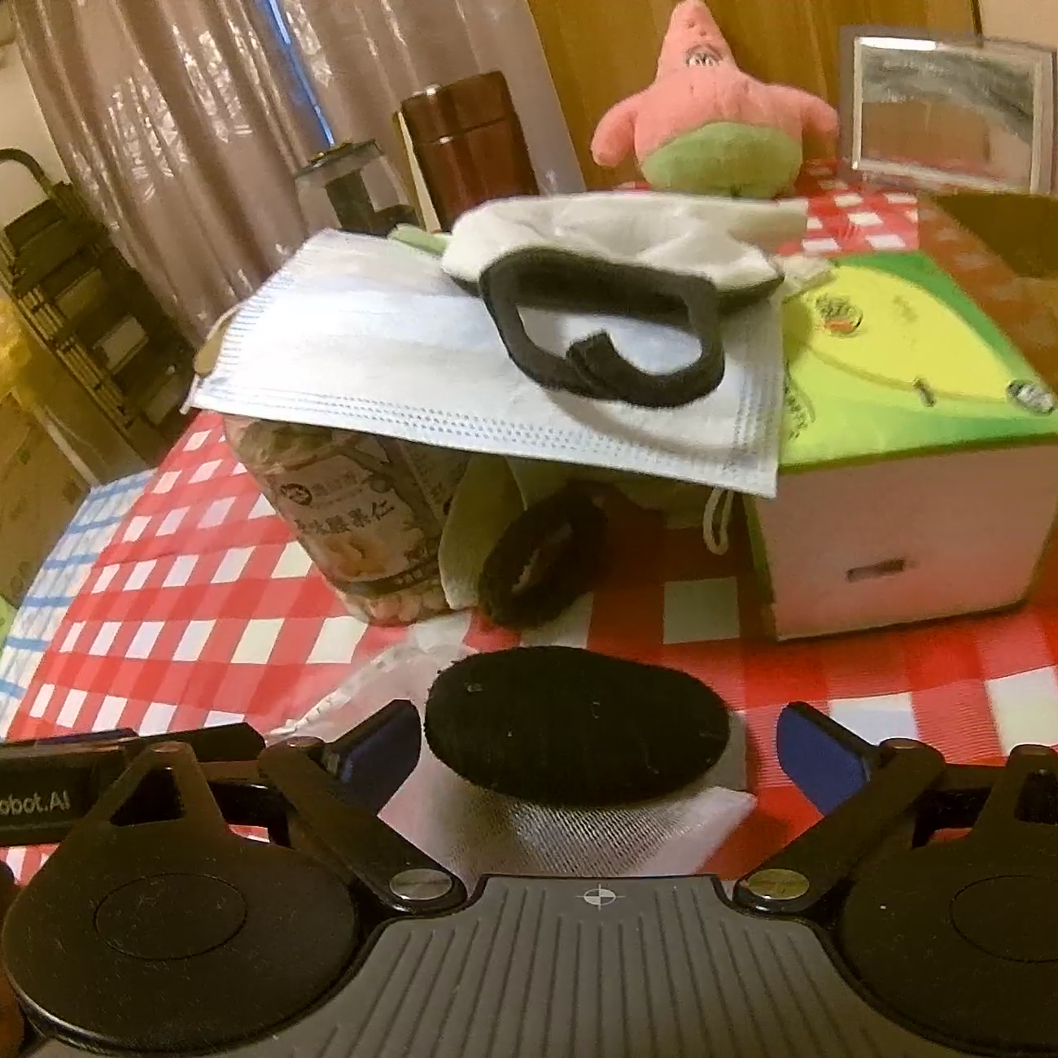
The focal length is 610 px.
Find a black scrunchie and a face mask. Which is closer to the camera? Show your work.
Black scrunchie: at (539, 561), depth ≈ 22.6 cm
Face mask: at (469, 366), depth ≈ 15.2 cm
Comparison: 15.2 < 22.6
Closer to the camera: face mask
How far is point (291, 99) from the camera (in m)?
1.14
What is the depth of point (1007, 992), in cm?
3.5
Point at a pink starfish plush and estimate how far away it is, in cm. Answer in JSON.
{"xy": [706, 122], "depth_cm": 43.0}
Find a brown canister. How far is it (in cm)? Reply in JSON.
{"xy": [469, 146], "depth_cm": 48.2}
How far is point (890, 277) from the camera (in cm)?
18.7
